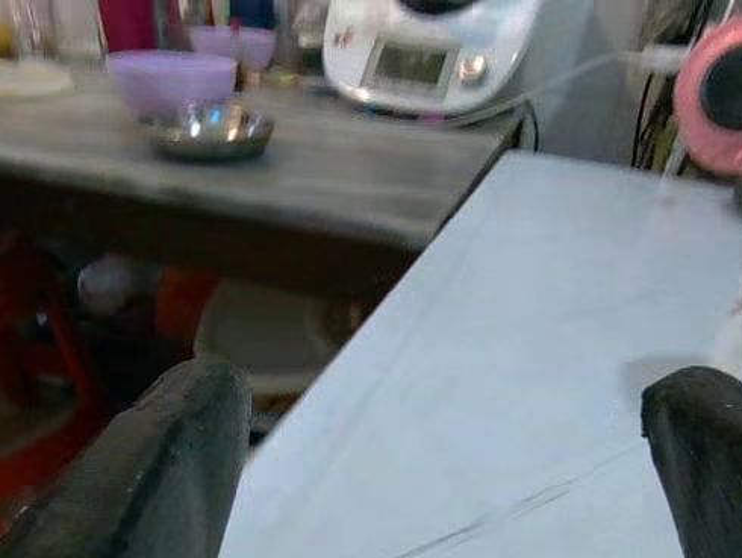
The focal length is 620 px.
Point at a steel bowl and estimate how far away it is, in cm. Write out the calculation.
Position in the image: (223, 132)
Edge pixels: (147, 137), (274, 128)
Apparent size = sqrt((274 - 147)^2 + (137 - 128)^2) = 127 px
Real size ≈ 12.2 cm
Depth = focal length * real size / apparent size = 620 * 12.2 / 127 = 59.6 cm
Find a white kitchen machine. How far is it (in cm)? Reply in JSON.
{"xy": [405, 56], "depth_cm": 82.0}
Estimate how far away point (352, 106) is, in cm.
87.3
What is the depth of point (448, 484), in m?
0.231
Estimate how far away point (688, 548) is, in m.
0.090
